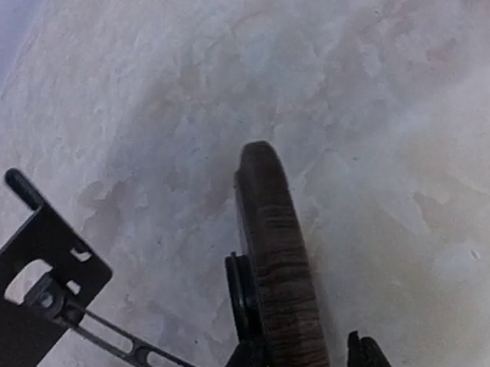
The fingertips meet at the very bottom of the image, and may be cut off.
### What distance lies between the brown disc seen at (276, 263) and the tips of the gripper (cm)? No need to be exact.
About 3cm.

